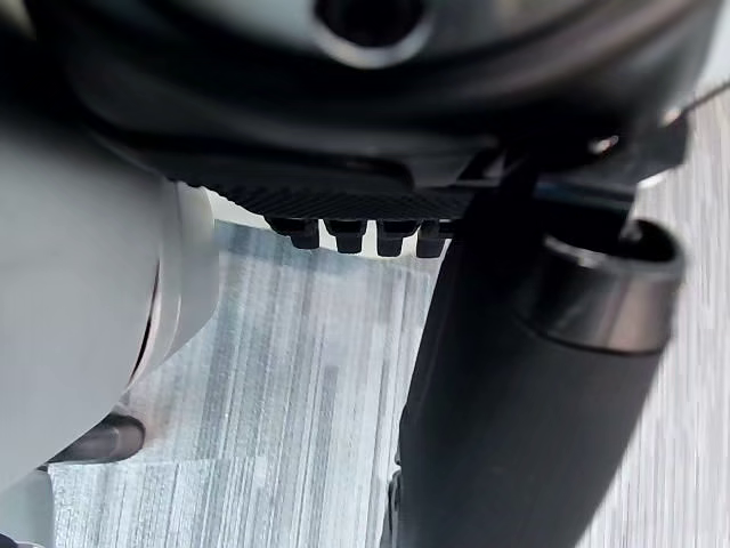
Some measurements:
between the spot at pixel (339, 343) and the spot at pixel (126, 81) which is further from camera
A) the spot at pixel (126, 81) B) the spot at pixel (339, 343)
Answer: B) the spot at pixel (339, 343)
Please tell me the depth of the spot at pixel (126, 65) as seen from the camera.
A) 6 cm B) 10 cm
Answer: A) 6 cm
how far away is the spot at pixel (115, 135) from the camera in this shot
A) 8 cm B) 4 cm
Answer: A) 8 cm
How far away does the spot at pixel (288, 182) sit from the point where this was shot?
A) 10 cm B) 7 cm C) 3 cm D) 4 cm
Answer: B) 7 cm
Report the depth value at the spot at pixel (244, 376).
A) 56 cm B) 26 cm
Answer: A) 56 cm
